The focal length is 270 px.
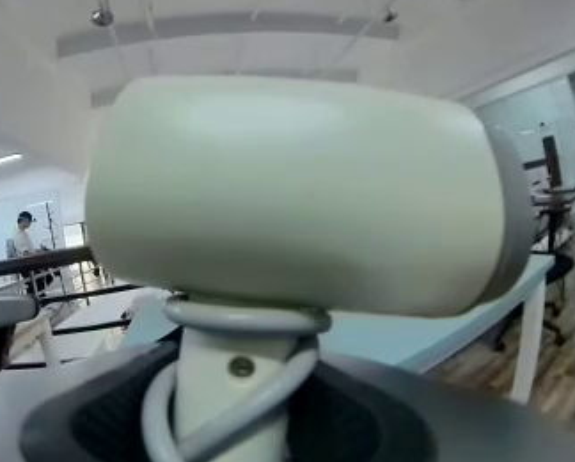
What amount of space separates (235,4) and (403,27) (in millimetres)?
3031

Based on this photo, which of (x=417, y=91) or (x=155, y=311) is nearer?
(x=155, y=311)

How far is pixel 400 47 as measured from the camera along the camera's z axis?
447.2cm

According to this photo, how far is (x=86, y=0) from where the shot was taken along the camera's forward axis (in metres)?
1.826

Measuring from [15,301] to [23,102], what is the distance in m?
3.323

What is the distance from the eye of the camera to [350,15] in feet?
11.652

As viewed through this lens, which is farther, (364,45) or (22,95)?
(364,45)

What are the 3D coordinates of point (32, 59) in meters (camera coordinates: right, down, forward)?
(-2.920, -2.035, 1.907)

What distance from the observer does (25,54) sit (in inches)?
68.56

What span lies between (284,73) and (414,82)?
2543 millimetres

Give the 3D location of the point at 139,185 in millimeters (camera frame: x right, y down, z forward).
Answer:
(-35, -11, 56)

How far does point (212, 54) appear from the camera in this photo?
3818 millimetres

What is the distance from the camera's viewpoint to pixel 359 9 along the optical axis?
11.230 ft

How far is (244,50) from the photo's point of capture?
12.990 feet

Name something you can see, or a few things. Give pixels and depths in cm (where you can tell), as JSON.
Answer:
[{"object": "hair dryer", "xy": [290, 196]}, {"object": "counter", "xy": [462, 320], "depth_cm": 52.0}]

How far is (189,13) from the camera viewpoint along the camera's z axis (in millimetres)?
2738

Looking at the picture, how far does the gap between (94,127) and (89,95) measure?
0.646 metres

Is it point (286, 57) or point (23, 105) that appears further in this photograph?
point (286, 57)
